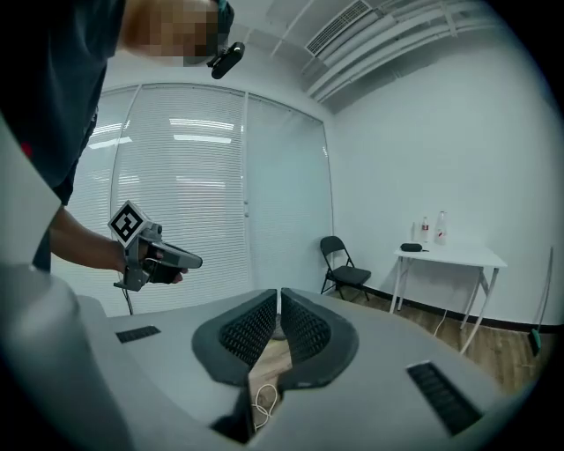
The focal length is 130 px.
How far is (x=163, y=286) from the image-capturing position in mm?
786

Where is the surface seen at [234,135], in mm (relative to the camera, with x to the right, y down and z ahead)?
(-424, -802, 1053)

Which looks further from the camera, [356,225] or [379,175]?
[356,225]

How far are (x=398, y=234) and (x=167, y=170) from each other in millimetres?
2238

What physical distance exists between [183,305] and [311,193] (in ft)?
5.493

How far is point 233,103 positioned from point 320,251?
6.225ft

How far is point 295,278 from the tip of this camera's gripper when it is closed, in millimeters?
1421

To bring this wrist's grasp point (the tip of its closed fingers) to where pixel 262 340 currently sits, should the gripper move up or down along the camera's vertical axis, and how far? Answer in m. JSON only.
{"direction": "down", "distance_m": 0.033}

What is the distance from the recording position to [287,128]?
133.5cm

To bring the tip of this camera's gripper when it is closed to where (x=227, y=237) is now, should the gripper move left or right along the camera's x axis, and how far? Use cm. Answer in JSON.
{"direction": "left", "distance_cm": 43.5}

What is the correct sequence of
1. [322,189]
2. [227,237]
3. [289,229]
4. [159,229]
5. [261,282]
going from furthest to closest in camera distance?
1. [322,189]
2. [289,229]
3. [261,282]
4. [227,237]
5. [159,229]

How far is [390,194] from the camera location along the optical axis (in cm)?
120.6

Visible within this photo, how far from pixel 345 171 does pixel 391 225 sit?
37.19 inches

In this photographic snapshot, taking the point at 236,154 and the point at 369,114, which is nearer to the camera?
the point at 236,154

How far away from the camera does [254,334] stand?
0.241 ft

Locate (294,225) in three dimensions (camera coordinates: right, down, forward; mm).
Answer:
(142, 34, 1384)

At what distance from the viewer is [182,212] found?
881mm

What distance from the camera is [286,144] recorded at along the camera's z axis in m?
1.328

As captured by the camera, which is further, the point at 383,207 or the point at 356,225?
the point at 356,225

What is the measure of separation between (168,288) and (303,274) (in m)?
1.322

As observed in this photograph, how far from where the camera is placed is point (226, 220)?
3.432ft

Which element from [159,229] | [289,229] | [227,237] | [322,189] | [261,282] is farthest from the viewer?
[322,189]

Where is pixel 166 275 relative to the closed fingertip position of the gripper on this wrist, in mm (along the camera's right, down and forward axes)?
(-232, 56, 108)

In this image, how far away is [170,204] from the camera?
0.832 m

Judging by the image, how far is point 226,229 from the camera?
1.049m

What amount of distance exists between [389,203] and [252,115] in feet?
5.700

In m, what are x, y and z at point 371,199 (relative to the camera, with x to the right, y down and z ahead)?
(1.088, -0.280, 1.415)
